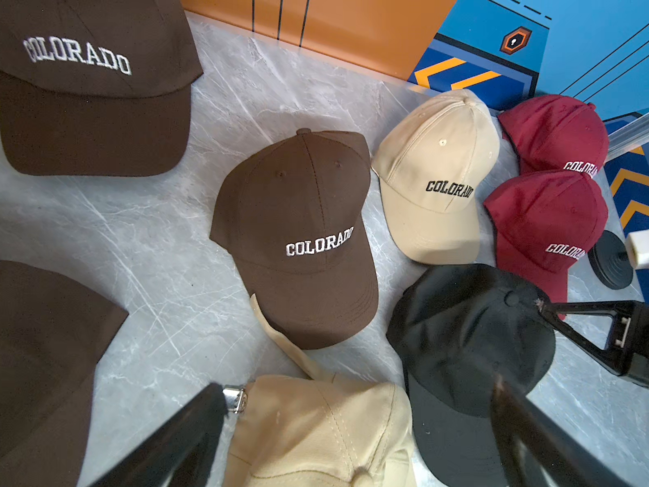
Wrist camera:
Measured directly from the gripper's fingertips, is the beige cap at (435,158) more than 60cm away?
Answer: No.
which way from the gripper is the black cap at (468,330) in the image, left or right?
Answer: Right.
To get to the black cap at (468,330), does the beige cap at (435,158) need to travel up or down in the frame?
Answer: Down.
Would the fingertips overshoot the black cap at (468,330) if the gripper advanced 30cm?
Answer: Yes.
